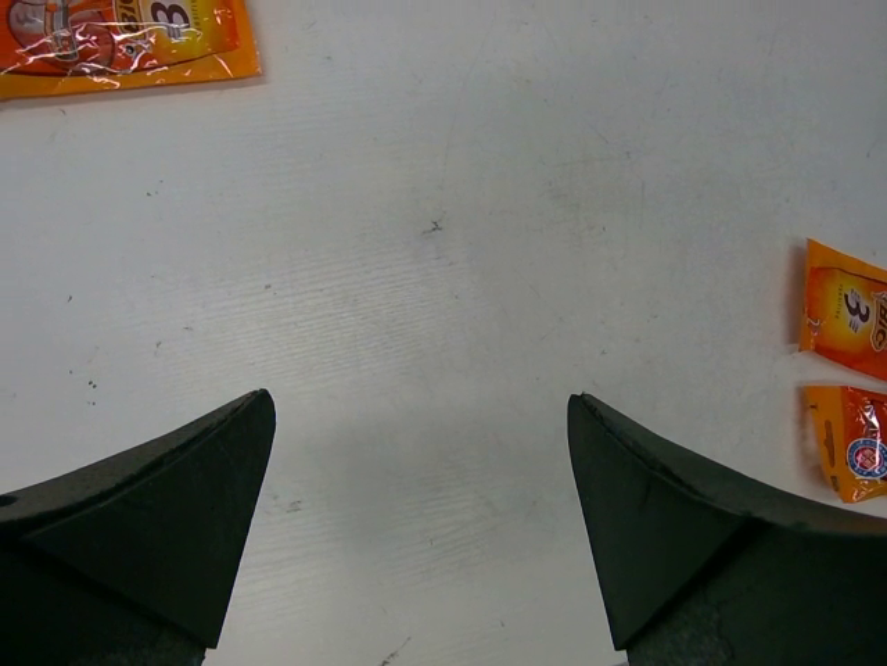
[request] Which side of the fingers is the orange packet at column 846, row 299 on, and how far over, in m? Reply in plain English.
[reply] I'd say 0.264 meters to the right.
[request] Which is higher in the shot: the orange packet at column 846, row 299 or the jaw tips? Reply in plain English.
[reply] The orange packet at column 846, row 299 is higher in the shot.
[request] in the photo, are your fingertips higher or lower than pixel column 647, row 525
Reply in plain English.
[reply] In the photo, the fingertips appear higher than pixel column 647, row 525.
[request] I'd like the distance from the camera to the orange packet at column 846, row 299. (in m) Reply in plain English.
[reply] It's about 0.347 meters away.
